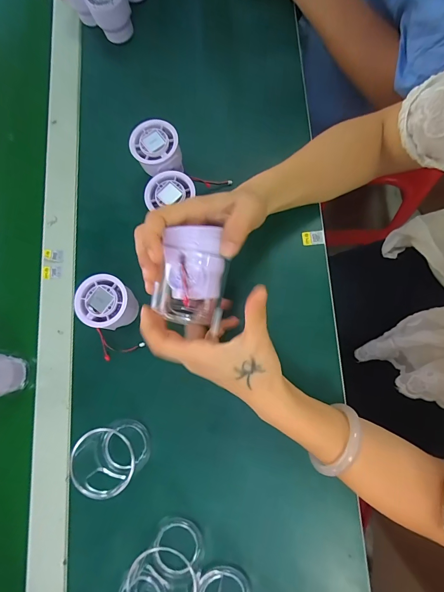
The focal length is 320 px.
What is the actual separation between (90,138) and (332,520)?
537 mm

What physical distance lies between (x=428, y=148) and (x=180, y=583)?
485mm

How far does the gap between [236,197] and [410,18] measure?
12.14 inches

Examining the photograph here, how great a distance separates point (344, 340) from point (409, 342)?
0.21 meters

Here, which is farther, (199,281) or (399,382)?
(399,382)

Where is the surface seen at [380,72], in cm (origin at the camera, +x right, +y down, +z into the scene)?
(21.0, -29.4, 41.5)

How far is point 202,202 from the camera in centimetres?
25.8

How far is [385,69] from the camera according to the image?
16.13 inches

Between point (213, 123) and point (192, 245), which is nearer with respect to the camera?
point (192, 245)

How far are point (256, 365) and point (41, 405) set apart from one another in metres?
0.26

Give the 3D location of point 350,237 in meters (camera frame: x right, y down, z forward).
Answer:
(0.401, -0.183, 0.984)

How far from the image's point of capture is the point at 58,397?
0.37 metres

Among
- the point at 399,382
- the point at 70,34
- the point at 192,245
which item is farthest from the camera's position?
the point at 70,34

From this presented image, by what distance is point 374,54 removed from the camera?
40.6 centimetres

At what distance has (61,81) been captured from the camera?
435 millimetres

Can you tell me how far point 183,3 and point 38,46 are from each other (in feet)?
0.76

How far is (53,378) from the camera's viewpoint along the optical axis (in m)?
0.37

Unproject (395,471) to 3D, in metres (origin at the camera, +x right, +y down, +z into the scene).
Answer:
(0.146, 0.147, 0.265)

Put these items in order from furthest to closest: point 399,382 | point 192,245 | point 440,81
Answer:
1. point 399,382
2. point 440,81
3. point 192,245

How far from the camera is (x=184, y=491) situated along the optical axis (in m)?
0.33

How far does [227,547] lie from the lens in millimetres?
321

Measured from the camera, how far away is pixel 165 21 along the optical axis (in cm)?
46.6

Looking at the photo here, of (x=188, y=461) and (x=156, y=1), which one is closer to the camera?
(x=188, y=461)
